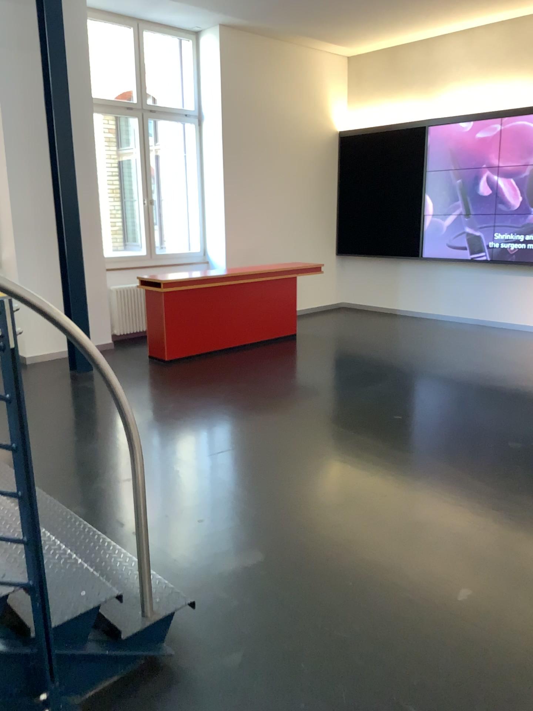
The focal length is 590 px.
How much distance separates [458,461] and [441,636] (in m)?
1.72

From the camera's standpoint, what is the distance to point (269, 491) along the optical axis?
3422 mm

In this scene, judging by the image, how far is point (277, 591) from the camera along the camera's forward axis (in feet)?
8.22

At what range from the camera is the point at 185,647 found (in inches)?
86.6

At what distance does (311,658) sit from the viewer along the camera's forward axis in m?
2.14

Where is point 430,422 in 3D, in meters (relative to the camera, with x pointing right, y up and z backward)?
(1.25, -0.56, -4.49)

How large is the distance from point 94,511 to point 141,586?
106 cm

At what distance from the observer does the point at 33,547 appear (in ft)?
5.33

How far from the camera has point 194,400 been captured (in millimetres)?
4898

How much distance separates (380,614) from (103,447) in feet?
8.04

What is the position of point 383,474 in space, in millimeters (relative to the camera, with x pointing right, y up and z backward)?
(720, -778, -3625)

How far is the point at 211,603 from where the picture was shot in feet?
8.00

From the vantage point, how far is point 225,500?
3.33 m

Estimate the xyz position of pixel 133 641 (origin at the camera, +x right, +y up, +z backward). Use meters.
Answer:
(-0.45, -1.01, -2.04)

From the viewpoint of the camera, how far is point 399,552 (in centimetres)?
279

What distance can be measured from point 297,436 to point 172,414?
1028mm

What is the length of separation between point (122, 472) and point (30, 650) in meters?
1.97
